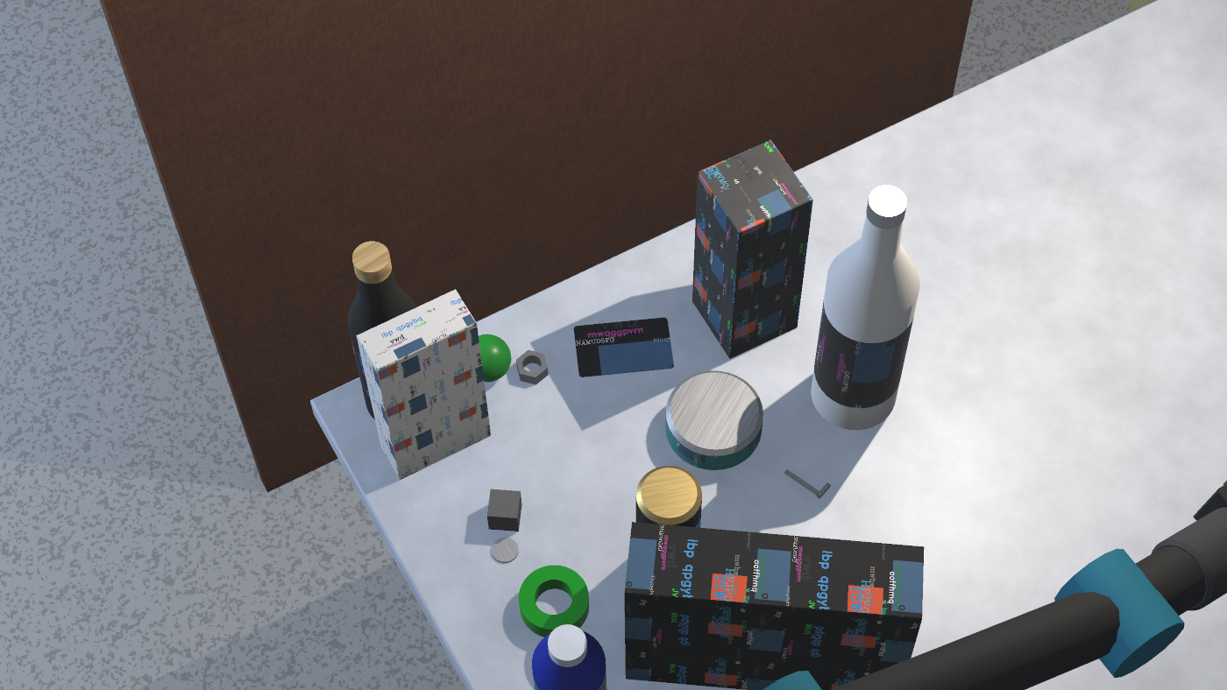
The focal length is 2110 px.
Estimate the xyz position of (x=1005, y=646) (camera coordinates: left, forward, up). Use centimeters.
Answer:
(-26.8, 144.1, -20.6)

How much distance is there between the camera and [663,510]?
66.11 inches

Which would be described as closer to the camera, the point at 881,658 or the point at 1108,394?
the point at 881,658

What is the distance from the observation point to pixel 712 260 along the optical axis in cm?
182.6

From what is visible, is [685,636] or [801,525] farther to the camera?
[801,525]

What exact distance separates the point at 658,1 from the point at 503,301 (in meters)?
0.502

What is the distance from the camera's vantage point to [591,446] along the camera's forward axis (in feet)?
6.108

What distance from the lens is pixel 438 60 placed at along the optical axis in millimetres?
2207

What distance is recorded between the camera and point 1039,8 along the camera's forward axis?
10.265ft

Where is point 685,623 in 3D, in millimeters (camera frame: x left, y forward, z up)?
(-56, 1638, -217)

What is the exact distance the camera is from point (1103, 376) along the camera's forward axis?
6.208ft

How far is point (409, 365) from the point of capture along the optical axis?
1701 mm

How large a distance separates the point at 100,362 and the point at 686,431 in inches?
49.45

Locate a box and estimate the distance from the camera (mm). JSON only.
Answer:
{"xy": [766, 607], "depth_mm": 1596}

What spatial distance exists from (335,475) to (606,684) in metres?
1.119

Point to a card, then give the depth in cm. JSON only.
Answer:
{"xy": [623, 347], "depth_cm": 191.2}

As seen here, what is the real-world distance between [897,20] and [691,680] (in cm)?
114.3

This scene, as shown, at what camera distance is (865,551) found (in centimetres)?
161.5

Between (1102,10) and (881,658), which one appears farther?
(1102,10)
